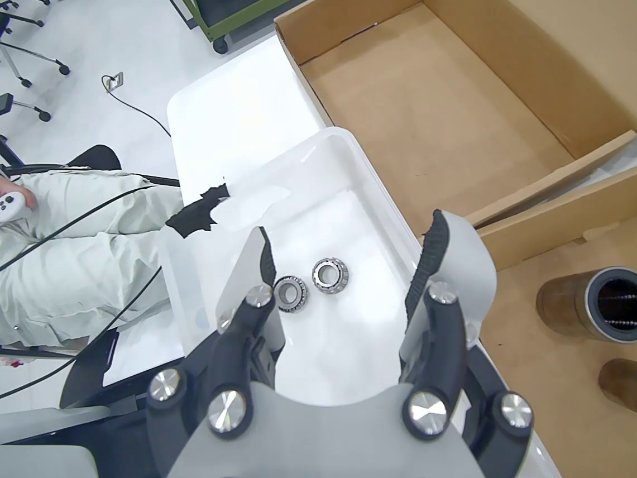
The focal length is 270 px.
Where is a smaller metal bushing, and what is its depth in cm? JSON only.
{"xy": [329, 275], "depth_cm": 27.8}
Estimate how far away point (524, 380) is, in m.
0.22
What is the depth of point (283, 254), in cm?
30.3
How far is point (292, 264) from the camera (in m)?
0.30
